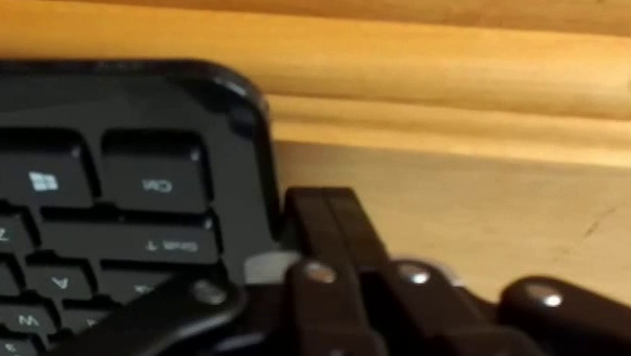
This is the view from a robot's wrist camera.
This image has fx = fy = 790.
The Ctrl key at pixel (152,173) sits 0.152 metres from the camera.
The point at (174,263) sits 0.176 metres from the camera.
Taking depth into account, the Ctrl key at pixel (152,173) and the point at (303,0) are 0.070 metres apart.
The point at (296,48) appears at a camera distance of 0.171 metres.
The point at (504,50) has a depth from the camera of 0.173 metres.
